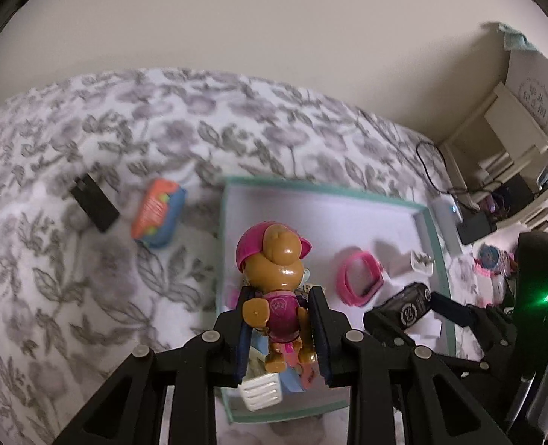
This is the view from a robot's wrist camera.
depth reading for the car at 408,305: 15.0cm.
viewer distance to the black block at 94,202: 16.3cm.
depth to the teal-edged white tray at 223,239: 20.6cm.
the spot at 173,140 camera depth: 26.6cm.
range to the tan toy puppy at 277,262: 10.1cm.
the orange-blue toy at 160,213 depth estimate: 20.2cm.
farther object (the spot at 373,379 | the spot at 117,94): The spot at 117,94.
